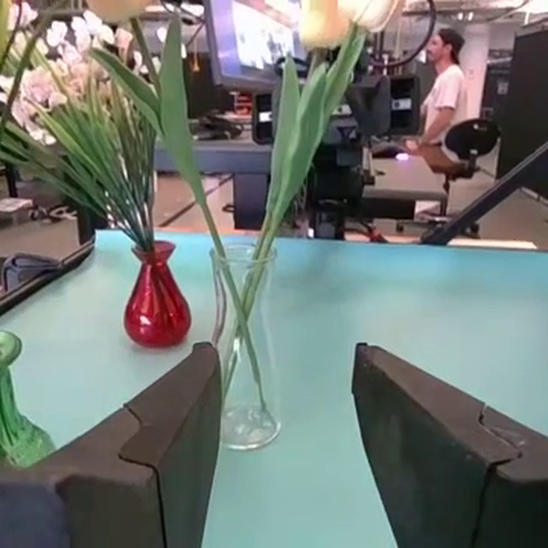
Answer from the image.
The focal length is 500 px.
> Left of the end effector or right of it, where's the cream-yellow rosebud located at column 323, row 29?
right
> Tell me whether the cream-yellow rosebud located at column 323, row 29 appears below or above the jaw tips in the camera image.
above
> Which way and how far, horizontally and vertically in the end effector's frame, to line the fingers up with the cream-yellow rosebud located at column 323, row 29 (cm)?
2.8 to the right / 8.8 up
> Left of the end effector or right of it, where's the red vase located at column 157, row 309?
left
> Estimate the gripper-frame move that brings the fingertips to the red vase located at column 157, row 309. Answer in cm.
9.8 to the left / 14.1 down / 35.3 forward
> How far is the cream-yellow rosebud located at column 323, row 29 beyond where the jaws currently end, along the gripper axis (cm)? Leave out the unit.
17.5
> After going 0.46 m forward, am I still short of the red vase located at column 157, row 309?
no
